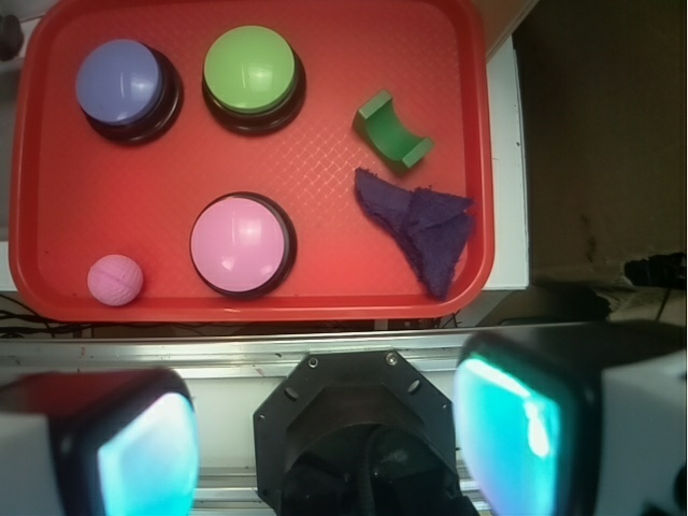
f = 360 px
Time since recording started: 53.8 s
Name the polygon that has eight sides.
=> A polygon with eight sides is called an octagon.
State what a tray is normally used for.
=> A tray is normally used for holding and carrying items such as food and dishes.
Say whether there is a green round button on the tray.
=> Yes, there is.
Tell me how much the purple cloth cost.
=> I can't tell from the photo how much the purple cloth cost.
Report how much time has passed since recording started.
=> 53.8 seconds have passed since recording started.
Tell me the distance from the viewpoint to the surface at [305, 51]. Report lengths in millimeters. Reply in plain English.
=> Around 308 mm.
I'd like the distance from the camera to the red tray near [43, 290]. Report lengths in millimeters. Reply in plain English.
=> Maybe 288 mm.
